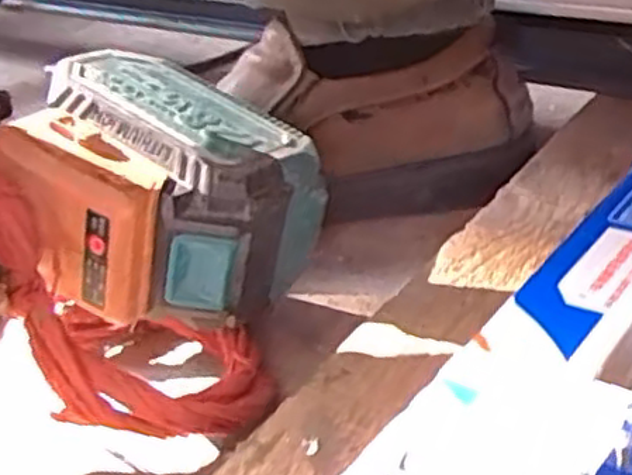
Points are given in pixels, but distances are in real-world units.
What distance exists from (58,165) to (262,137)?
79mm

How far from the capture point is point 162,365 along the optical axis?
1.224ft

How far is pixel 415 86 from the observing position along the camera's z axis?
431 mm

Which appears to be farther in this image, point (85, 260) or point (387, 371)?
point (85, 260)

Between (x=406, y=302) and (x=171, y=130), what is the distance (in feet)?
0.37

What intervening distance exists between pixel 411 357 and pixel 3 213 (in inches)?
5.93

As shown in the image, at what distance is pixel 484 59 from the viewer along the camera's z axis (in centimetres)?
43.8

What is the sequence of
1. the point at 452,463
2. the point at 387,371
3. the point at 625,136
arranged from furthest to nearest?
the point at 625,136, the point at 387,371, the point at 452,463

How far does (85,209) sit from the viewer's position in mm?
317

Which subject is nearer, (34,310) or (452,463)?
(452,463)

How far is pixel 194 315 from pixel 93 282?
0.04 metres

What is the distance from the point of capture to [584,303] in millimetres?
200

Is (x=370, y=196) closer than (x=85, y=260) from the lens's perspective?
No

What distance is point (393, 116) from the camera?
0.43 m

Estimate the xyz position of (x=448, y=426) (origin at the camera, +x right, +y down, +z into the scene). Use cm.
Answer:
(2.7, 3.8, 17.1)

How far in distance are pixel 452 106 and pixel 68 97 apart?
183mm

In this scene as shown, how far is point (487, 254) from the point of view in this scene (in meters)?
0.33

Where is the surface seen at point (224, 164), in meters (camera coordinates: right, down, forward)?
(-0.033, -0.026, 0.325)

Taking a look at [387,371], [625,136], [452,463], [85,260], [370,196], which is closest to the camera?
[452,463]

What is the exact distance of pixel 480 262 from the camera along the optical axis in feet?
1.07

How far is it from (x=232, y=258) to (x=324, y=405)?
3.36 inches

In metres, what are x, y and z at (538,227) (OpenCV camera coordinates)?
(0.090, -0.003, 0.345)

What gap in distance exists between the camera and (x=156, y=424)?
307 millimetres
